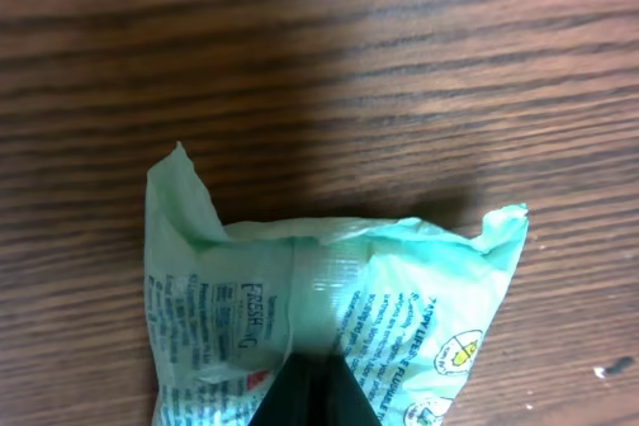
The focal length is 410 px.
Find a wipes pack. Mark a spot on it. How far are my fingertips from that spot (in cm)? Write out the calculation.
Where the fingertips would meet: pixel (311, 375), depth ≈ 9.5 cm
Wipes pack: pixel (378, 290), depth ≈ 8.6 cm
Ahead = object depth - fingertip depth = 8.6 - 9.5 = -0.9 cm
Right of the fingertips ≈ 1.4 cm
Down from the fingertips ≈ -2.1 cm
Straight-line distance = √(ahead² + right² + down²) = √((-0.9)² + 1.4² + (-2.1)²) = 2.7 cm
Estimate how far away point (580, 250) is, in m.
0.110
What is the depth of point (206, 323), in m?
0.087
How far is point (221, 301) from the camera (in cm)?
8.5
